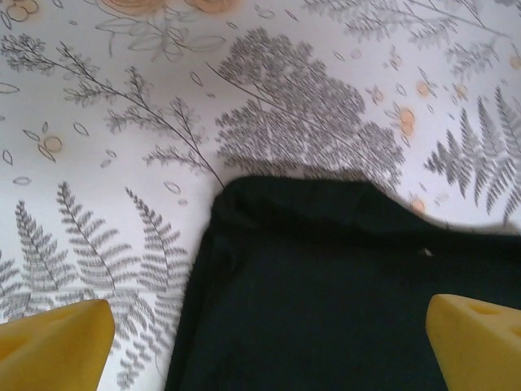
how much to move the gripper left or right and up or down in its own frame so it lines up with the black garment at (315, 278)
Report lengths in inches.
Right 1.0 inches, down 1.7 inches.
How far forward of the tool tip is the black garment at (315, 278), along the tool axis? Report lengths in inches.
2.6 inches.
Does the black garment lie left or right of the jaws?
Right.
